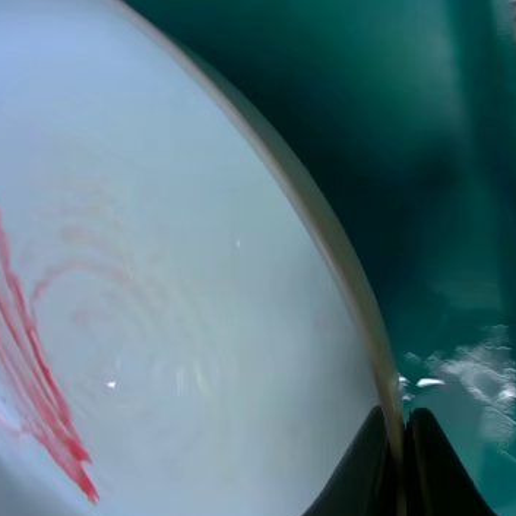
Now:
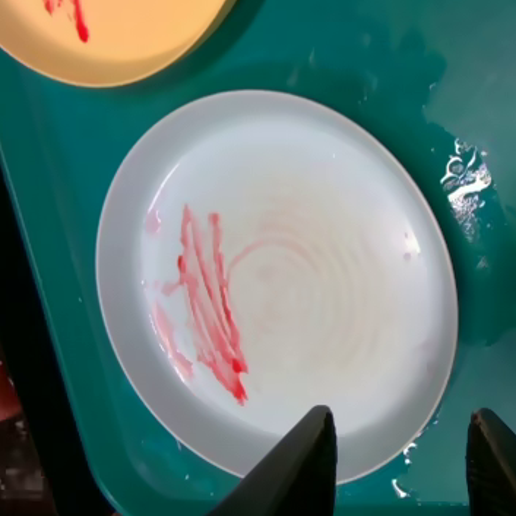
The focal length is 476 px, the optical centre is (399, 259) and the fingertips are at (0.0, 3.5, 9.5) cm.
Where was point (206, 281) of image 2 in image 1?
[6, 316]
